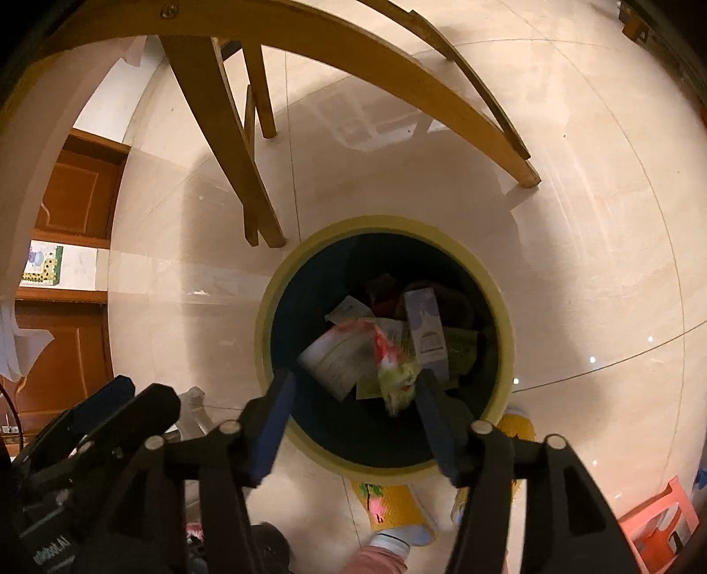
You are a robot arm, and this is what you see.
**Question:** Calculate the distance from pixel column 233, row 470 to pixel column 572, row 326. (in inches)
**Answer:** Close to 18.5 inches.

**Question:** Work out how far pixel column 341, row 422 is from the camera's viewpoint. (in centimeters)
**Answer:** 29.3 centimeters or so.

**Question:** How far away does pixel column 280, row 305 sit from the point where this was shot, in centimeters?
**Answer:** Approximately 26.2 centimeters.

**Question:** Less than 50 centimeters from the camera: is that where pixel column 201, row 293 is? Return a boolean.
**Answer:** False

